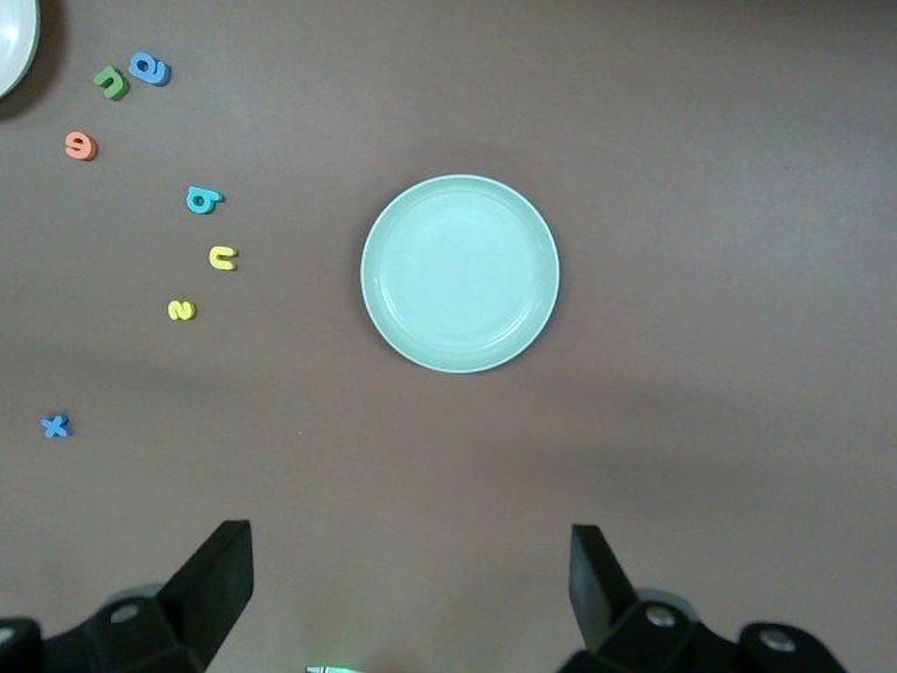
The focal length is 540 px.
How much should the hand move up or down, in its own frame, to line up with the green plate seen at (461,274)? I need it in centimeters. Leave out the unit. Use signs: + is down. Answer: -8.0
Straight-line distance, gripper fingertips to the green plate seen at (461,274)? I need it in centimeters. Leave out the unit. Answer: 42.1
